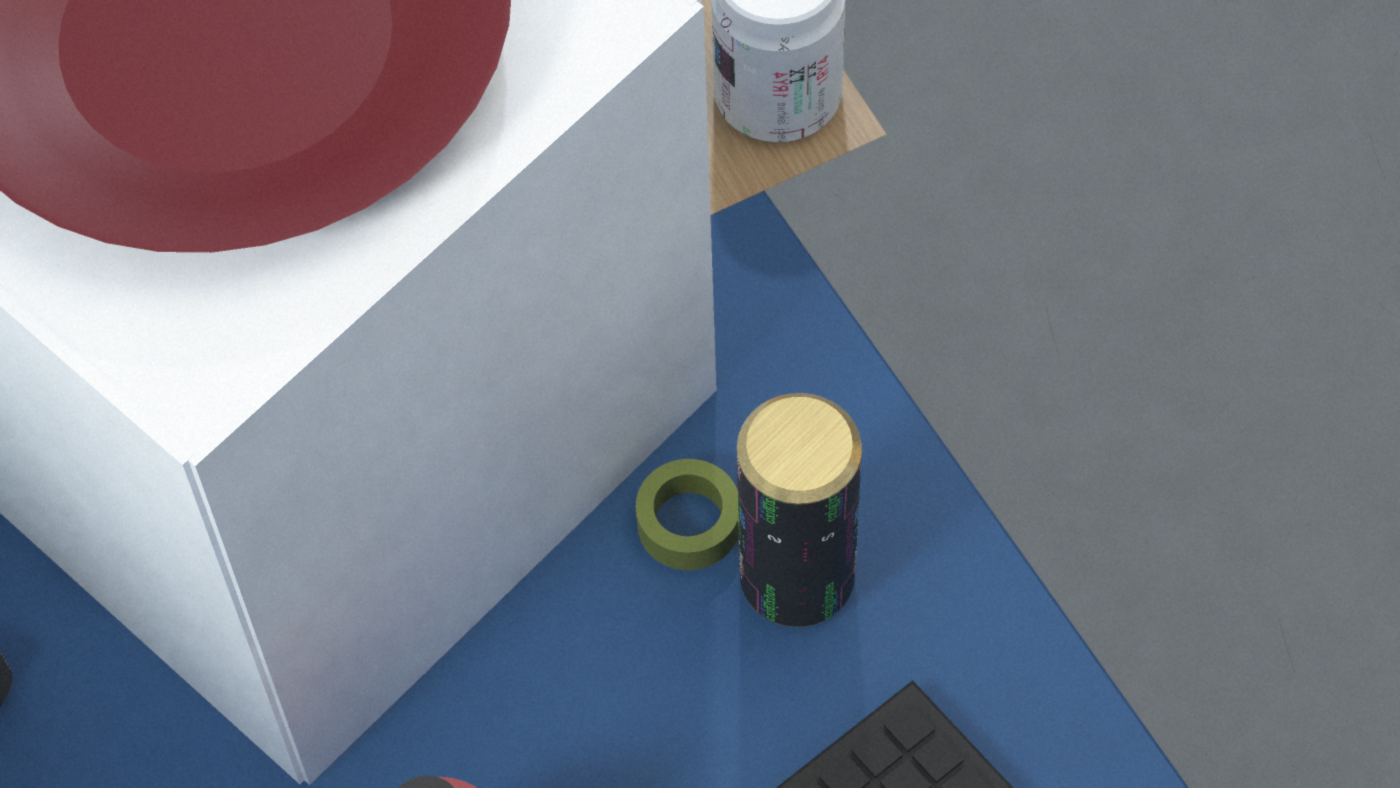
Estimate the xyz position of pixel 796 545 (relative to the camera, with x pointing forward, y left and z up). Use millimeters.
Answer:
(1325, -42, -65)

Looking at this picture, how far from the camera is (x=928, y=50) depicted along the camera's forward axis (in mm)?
2474

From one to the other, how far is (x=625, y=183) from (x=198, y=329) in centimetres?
19.9

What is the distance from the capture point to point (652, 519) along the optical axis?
1411 mm

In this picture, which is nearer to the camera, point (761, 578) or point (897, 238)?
point (761, 578)

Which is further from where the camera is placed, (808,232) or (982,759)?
(808,232)

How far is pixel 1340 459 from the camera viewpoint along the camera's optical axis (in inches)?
90.08

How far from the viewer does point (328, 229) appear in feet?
3.76

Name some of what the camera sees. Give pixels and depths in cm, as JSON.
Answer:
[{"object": "can", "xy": [798, 508], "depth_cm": 129.4}]

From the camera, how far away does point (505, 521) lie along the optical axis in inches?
53.55

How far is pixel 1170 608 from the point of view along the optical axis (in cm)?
223.2

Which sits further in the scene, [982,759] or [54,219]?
[982,759]

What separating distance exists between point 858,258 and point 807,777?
106.6cm

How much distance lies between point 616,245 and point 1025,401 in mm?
1087

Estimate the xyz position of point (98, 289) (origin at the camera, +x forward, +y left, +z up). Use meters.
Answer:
(1.136, 0.223, 0.039)

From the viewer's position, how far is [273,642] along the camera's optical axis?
1247 mm

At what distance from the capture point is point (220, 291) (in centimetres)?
113.5

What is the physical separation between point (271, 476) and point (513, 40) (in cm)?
19.3
